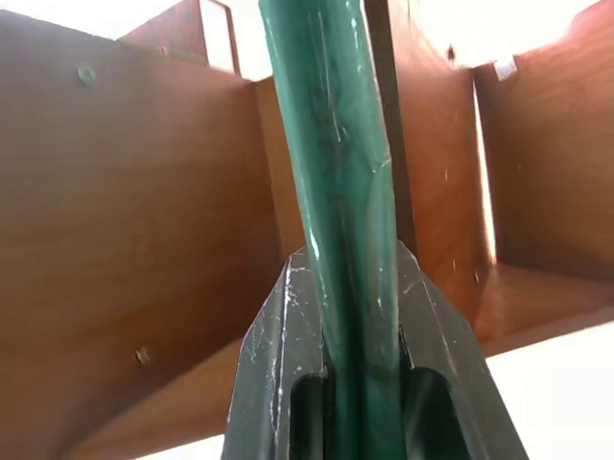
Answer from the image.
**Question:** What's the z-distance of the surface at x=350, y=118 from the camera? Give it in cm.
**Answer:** About 6.2cm

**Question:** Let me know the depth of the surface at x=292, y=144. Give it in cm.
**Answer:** About 6.4cm

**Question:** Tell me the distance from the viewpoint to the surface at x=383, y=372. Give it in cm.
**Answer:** About 6.2cm

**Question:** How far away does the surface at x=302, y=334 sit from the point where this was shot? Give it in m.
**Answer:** About 0.066m

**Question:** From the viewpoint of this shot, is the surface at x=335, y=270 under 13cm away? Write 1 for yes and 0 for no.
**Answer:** 1

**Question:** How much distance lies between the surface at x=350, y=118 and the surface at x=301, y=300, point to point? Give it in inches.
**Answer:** About 1.4in

